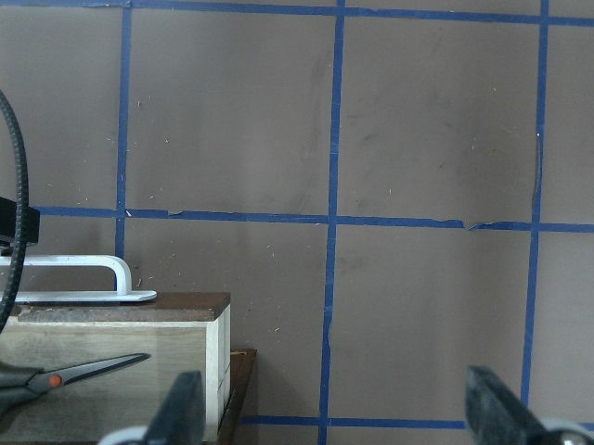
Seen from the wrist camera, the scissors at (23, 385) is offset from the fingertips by 22.1 cm to the left.
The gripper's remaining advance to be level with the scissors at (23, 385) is 15.3 cm.
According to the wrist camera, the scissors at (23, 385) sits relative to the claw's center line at 8.1 cm down.
